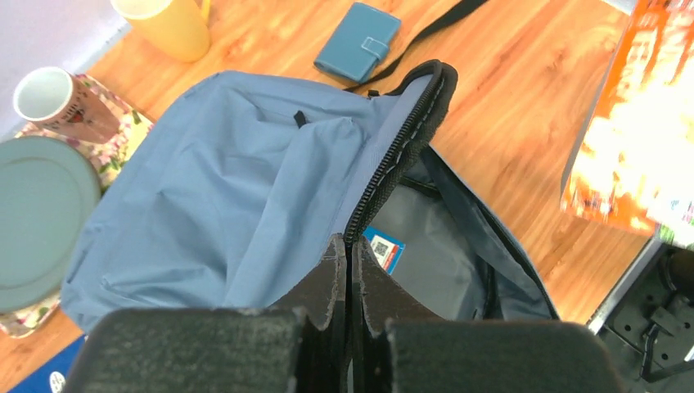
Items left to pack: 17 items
Operator: Is the floral mat located at (x=122, y=139) farther from the camera than the spot at (x=665, y=157)? (Y/N)
Robot: Y
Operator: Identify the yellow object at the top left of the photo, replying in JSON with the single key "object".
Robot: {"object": "mug"}
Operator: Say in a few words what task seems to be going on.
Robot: Handling a zippered fabric item
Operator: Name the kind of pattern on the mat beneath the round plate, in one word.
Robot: Floral
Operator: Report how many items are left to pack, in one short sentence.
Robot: There are 17 items left to pack.
